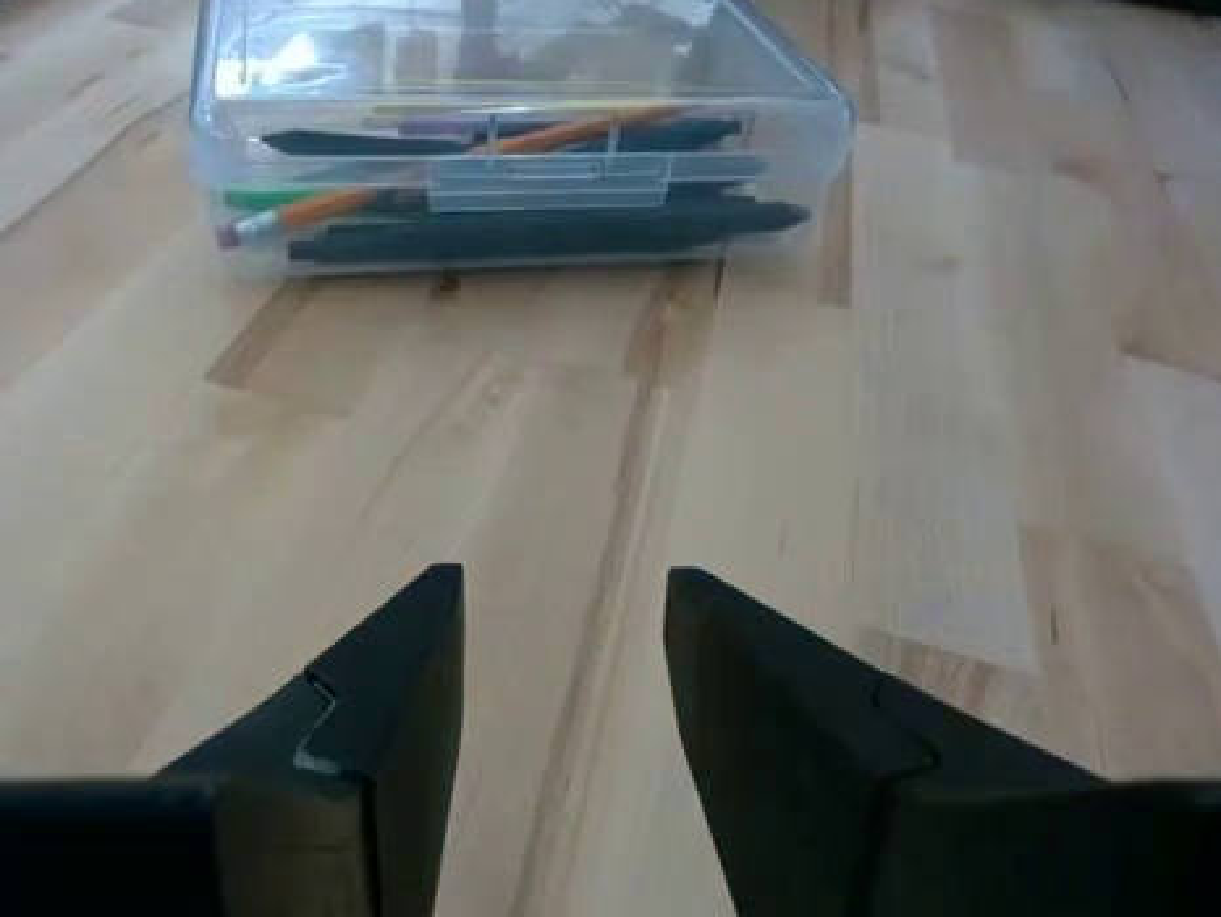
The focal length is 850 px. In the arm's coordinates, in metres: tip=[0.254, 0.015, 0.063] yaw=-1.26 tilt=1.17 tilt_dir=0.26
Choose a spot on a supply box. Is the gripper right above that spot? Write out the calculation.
Supply box: pixel (457, 121)
Going straight down, the gripper lands at: (503, 831)
Error right in the picture ≈ -0.018 m
Error up in the picture ≈ 0.175 m
Picture right, in the arm's axes = (cos(yaw), sin(yaw)) = (cos(-1.26), sin(-1.26)) = (0.306, -0.952)
Picture up, in the arm's axes = (-sin(yaw), cos(yaw)) = (0.952, 0.306)
Move = error right × picture right + error up × picture up = -0.018 × (0.306, -0.952) + 0.175 × (0.952, 0.306) = (0.161, 0.071) m
Goal = tip + move = (0.254, 0.015) + (0.161, 0.071) = (0.415, 0.086) m
Distance to move = √(0.161² + 0.071²) = 0.176 m
Lined up (within 0.02 m)? 0.176 ≥ 0.02, so no
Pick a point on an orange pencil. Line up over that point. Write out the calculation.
Orange pencil: pixel (310, 210)
Going straight down, the gripper lands at: (503, 831)
Error right in the picture ≈ -0.060 m
Error up in the picture ≈ 0.164 m
Picture right, in the arm's axes = (cos(yaw), sin(yaw)) = (cos(-1.26), sin(-1.26)) = (0.306, -0.952)
Picture up, in the arm's axes = (-sin(yaw), cos(yaw)) = (0.952, 0.306)
Move = error right × picture right + error up × picture up = -0.060 × (0.306, -0.952) + 0.164 × (0.952, 0.306) = (0.138, 0.107) m
Goal = tip + move = (0.254, 0.015) + (0.138, 0.107) = (0.392, 0.122) m
Distance to move = √(0.138² + 0.107²) = 0.175 m
Lined up before the move (within 0.02 m)? 0.175 ≥ 0.02, so no
